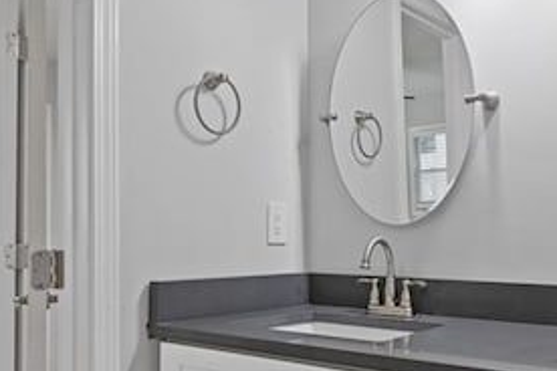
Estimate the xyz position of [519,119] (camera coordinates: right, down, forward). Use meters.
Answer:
(0.63, -0.17, 1.73)

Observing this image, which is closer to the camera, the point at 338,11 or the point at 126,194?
the point at 126,194

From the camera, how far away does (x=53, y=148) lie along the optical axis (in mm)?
1725

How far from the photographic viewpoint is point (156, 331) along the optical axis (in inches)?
64.9

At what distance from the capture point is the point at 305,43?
7.32 ft

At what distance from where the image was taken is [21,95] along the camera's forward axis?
2680 mm

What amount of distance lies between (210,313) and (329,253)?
489mm

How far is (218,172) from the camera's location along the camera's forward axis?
1.88 m

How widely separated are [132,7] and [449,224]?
0.97 meters

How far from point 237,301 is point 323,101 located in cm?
70

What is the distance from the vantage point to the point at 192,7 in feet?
6.11

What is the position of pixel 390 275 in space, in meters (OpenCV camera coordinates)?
(0.31, 0.25, 1.85)

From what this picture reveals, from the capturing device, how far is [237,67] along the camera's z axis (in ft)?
6.48

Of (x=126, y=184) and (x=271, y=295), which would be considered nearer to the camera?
(x=126, y=184)

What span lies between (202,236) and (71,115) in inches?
16.6

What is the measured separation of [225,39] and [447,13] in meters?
0.62

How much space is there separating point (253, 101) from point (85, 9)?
0.52 meters

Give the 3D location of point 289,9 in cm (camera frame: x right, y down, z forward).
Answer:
(5, -54, 218)

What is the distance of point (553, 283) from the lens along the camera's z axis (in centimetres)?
161

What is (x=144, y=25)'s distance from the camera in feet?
5.73

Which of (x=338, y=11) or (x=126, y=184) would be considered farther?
(x=338, y=11)
